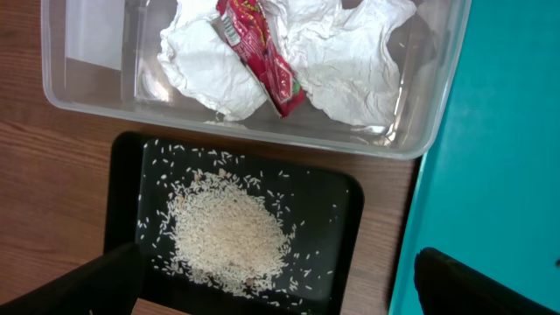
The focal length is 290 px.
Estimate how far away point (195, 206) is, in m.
0.334
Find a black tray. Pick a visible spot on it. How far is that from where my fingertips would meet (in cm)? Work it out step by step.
Where the fingertips would meet: pixel (278, 258), depth ≈ 9.5 cm
Black tray: pixel (321, 188), depth ≈ 30.2 cm
Ahead = object depth - fingertip depth = 30.2 - 9.5 = 20.7 cm
Right of the fingertips ≈ 4.4 cm
Down from the fingertips ≈ -0.2 cm
Straight-line distance = √(ahead² + right² + down²) = √(20.7² + 4.4² + (-0.2)²) = 21.2 cm
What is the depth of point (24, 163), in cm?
38.9
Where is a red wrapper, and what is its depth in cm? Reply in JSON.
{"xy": [246, 26], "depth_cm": 26.9}
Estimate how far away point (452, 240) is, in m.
0.279
